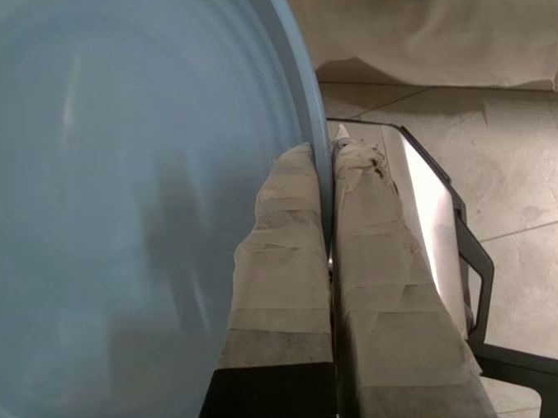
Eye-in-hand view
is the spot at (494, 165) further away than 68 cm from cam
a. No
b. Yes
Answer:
b
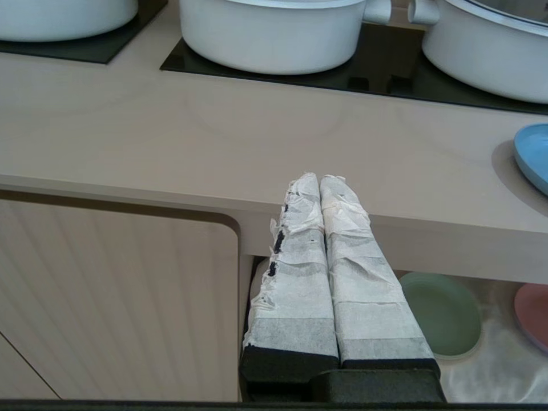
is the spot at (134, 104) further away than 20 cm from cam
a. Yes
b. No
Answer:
a
